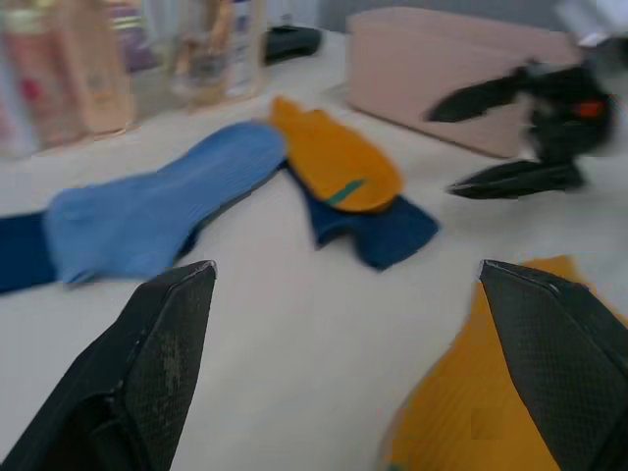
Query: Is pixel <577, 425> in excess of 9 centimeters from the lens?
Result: no
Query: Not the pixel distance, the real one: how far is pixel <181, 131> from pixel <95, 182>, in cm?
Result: 11.2 centimeters
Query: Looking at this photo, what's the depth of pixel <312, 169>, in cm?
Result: 33.4 centimeters
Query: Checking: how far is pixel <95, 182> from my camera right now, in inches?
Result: 12.5 inches
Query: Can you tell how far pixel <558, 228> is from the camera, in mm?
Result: 295 millimeters
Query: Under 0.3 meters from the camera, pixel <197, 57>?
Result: no
